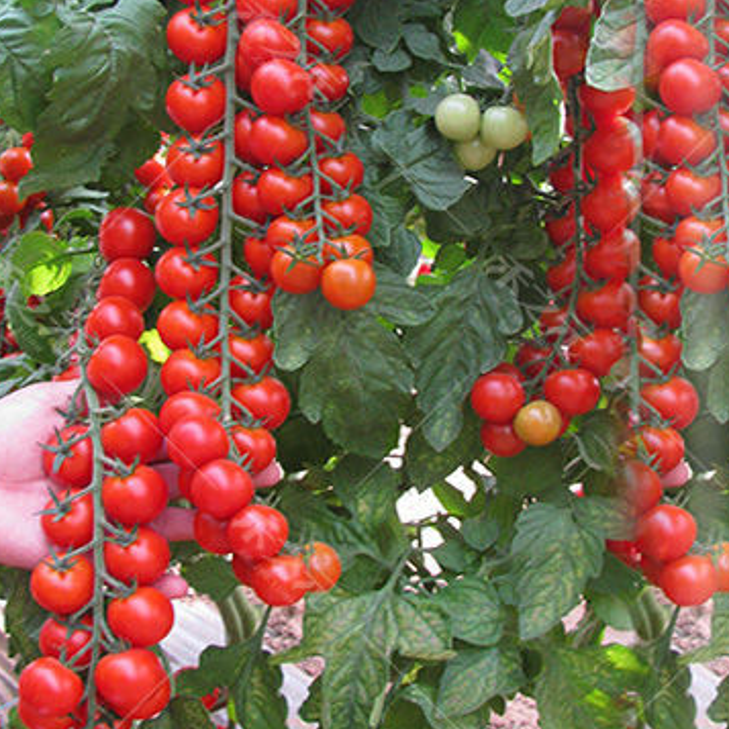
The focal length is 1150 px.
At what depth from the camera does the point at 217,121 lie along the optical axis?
811 millimetres

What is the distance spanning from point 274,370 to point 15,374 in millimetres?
394

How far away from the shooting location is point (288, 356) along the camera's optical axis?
0.83 metres

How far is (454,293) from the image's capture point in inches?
34.4

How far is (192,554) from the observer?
1.04 metres

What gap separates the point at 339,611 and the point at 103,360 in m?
0.26

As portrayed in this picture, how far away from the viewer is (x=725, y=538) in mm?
906

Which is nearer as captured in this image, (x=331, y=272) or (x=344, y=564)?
(x=331, y=272)

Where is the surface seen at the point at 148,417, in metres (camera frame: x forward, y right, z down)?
(0.81, -0.15, 0.04)

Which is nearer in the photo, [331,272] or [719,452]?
[331,272]

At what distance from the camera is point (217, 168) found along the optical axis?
0.81 metres

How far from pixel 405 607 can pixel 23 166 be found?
54 cm

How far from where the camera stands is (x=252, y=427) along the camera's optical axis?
81 cm

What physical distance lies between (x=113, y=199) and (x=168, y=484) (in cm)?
49

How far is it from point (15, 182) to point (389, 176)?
431 millimetres

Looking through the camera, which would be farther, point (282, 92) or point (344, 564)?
point (344, 564)

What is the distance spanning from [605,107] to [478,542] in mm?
378

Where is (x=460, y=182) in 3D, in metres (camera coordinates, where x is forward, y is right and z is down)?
(0.86, 0.07, -0.14)

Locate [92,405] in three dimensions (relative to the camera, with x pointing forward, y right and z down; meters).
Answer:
(0.82, -0.19, 0.03)

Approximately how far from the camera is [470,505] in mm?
1028

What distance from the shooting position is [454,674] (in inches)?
35.2
